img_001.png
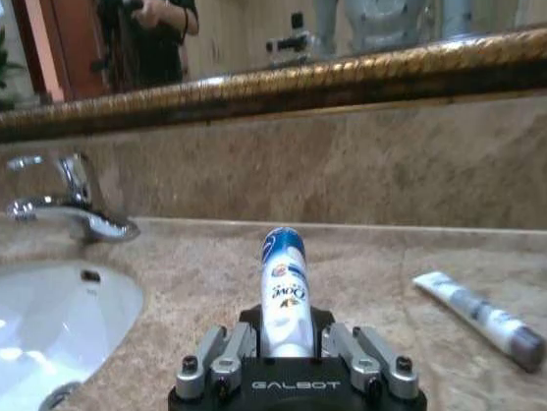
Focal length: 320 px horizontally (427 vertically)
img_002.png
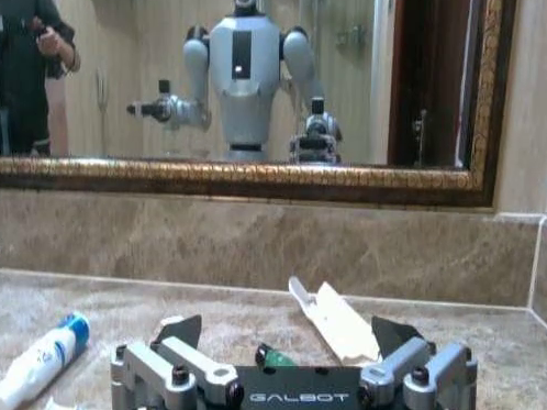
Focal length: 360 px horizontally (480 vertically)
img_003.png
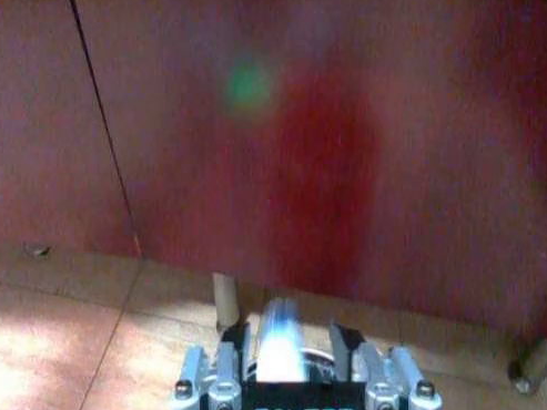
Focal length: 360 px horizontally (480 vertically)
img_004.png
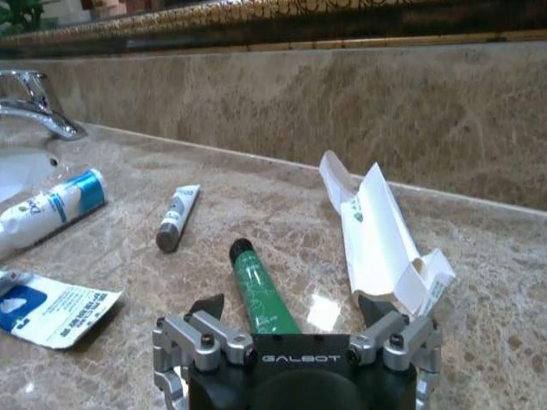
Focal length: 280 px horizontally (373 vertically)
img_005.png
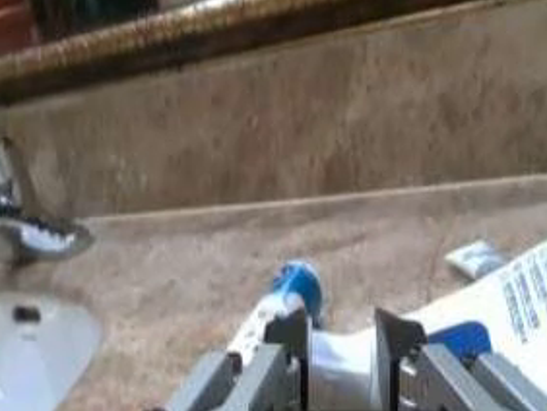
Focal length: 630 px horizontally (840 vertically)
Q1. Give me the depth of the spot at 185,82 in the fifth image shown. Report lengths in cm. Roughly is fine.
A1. Approx. 71cm.

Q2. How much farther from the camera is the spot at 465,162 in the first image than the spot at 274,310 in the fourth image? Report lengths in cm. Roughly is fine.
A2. 20cm.

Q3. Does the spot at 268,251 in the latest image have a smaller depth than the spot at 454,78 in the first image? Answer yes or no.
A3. No.

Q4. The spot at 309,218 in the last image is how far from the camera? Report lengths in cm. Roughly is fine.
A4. Approx. 64cm.

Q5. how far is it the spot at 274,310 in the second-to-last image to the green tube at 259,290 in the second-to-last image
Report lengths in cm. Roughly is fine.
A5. Approx. 2cm.

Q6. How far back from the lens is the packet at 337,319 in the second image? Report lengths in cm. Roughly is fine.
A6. Approx. 54cm.

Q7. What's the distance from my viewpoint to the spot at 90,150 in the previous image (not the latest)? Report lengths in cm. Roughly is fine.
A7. Approx. 60cm.

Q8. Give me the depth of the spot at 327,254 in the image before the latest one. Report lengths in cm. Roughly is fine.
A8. Approx. 28cm.

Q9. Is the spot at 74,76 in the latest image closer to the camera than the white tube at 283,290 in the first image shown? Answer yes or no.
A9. No.

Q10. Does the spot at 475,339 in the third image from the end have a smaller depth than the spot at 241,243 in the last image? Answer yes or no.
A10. No.

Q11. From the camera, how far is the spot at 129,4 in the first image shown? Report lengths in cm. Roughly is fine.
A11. Approx. 137cm.

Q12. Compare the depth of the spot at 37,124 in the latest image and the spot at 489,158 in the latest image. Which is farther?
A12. The spot at 37,124 in the latest image.

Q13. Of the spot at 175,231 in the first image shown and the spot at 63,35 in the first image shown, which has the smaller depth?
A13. The spot at 175,231 in the first image shown.

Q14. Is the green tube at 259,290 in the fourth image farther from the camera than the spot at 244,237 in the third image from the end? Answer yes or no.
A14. No.

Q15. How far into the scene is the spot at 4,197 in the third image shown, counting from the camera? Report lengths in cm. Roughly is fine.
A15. Approx. 58cm.

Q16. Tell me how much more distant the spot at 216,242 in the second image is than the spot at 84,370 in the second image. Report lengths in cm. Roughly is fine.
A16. Approx. 20cm.

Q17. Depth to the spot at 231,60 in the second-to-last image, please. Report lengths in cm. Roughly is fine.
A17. Approx. 44cm.

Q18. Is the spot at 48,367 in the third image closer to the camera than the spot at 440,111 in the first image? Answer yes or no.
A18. No.

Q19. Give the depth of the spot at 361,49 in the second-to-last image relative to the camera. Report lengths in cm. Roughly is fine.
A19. Approx. 33cm.

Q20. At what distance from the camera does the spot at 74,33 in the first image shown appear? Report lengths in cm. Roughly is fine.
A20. Approx. 206cm.

